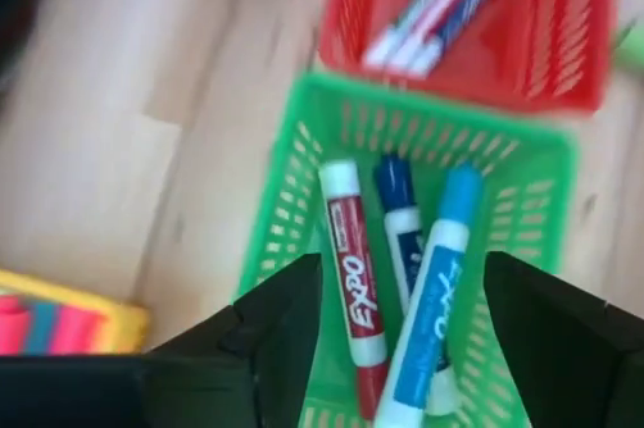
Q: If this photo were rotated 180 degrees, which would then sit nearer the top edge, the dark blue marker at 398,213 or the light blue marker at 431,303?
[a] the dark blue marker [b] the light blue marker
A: [b]
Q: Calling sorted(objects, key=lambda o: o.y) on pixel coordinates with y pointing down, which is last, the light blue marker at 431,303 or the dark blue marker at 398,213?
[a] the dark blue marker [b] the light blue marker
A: [b]
